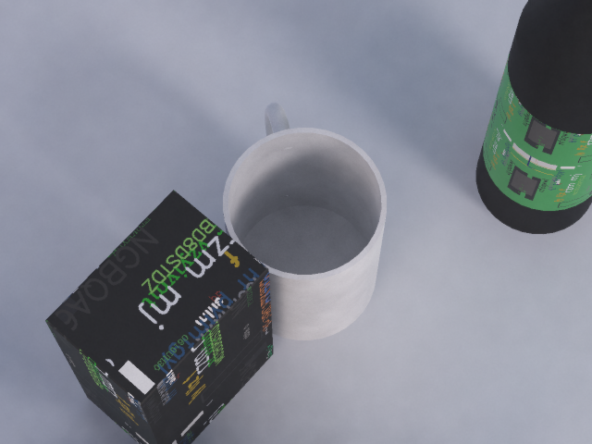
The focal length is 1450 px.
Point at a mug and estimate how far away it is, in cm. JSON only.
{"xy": [308, 224], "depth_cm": 90.0}
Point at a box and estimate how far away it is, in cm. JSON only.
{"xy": [167, 326], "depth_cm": 71.8}
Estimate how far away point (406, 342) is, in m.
0.877
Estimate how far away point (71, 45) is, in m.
0.950
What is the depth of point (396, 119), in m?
0.931
